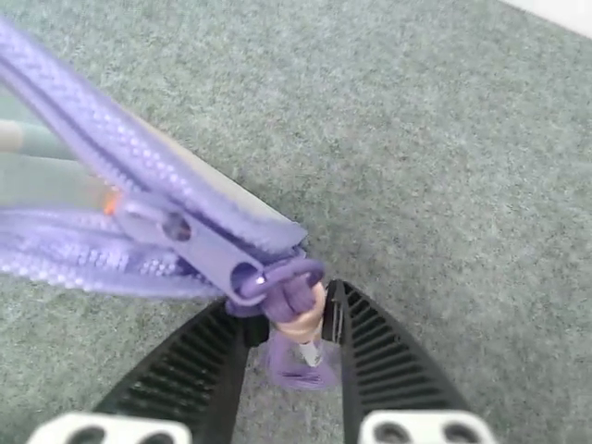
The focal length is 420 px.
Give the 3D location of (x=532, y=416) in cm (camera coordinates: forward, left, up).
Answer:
(22.6, -12.3, -10.5)

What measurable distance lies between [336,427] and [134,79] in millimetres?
285

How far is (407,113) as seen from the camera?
0.314m

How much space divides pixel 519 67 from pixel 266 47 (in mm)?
203

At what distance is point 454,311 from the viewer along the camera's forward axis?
0.822 feet

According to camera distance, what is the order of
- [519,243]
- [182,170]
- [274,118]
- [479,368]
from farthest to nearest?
[274,118], [519,243], [479,368], [182,170]

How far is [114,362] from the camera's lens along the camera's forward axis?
0.236 metres

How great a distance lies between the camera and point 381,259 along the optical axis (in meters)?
0.264

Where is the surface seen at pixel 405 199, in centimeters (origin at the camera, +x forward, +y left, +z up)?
(28.2, -6.8, 1.6)

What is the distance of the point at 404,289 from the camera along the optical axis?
25.6 cm

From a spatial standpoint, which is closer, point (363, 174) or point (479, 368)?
point (479, 368)

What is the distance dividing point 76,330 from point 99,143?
0.203 meters

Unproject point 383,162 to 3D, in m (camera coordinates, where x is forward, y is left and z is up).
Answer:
(0.295, -0.056, 0.043)

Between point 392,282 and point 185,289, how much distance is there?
0.182 m

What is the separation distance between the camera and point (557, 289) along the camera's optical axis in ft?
0.842

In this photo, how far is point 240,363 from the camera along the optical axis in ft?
0.360

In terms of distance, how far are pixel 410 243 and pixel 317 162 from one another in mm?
85

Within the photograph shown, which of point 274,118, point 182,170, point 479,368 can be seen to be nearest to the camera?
point 182,170

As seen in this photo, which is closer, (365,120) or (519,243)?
(519,243)

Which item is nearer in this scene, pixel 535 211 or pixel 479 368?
pixel 479 368

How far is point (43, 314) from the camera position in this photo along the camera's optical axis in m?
0.247

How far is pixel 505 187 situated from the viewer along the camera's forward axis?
0.287 metres

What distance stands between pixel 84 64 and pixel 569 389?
401mm
